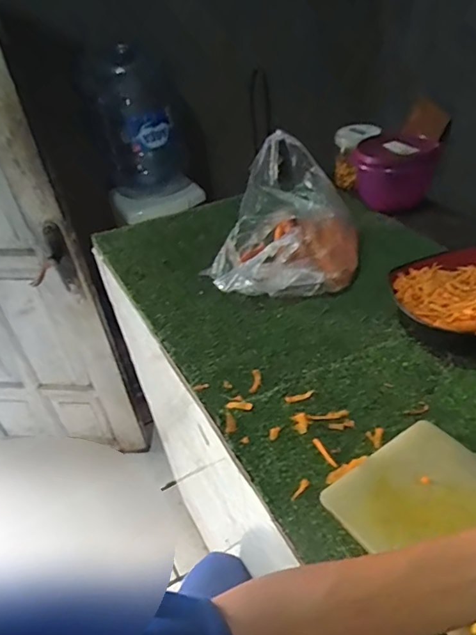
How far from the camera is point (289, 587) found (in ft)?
1.051

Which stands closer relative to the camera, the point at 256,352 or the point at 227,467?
the point at 256,352

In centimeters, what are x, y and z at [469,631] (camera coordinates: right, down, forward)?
(16.8, 22.8, 34.0)

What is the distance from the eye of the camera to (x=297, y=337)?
648mm

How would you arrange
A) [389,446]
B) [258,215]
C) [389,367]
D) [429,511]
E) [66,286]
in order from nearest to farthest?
1. [429,511]
2. [389,446]
3. [389,367]
4. [258,215]
5. [66,286]

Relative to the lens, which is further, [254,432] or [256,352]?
[256,352]

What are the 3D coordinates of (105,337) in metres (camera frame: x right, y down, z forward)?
(-0.404, 0.063, 1.480)

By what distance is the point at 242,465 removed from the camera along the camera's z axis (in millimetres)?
490

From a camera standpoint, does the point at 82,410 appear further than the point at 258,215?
Yes

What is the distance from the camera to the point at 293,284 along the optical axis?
0.700m

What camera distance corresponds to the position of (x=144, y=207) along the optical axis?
1.676 meters

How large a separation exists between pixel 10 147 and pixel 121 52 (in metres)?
0.448

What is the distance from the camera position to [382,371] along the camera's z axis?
58.0cm

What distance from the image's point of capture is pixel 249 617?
315mm

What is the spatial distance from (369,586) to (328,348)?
0.351 m

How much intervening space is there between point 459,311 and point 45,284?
109.9 centimetres

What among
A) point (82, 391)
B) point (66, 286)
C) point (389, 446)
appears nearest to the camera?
point (389, 446)

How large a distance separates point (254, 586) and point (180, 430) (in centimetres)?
134.6

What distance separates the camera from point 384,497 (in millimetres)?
436

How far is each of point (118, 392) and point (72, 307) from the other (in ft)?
1.224

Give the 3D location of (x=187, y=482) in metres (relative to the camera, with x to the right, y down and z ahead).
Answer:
(-0.178, 0.588, 1.700)

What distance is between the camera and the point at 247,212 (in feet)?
2.607

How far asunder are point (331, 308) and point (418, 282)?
12.9cm
